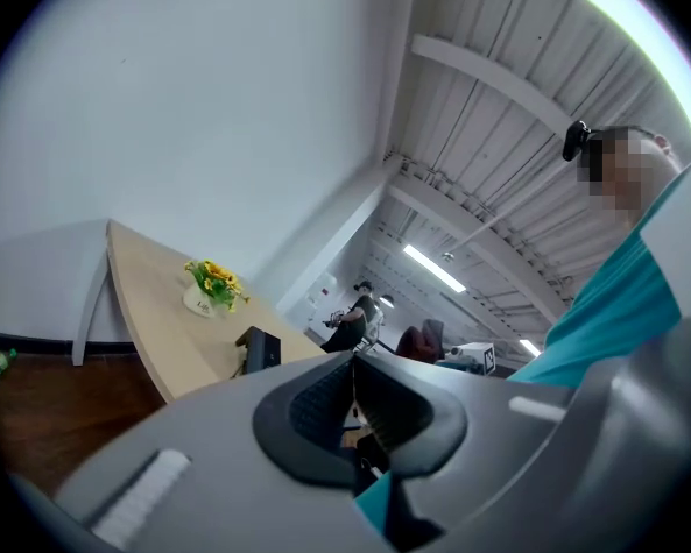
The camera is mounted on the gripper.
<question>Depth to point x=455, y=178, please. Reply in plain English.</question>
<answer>Point x=455, y=178 sits 65.6 in from the camera.</answer>
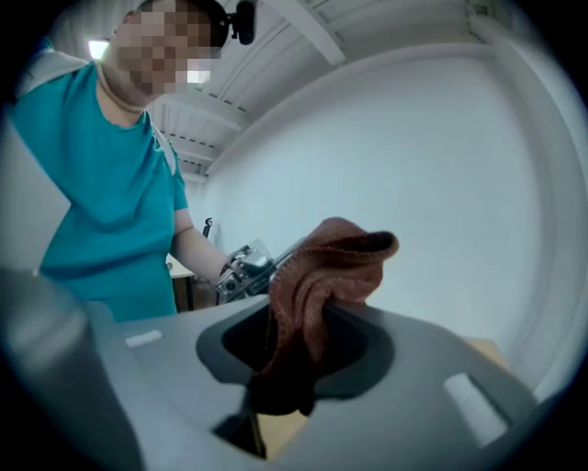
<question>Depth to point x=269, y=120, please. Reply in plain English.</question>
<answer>Point x=269, y=120 sits 59.4 in from the camera.</answer>
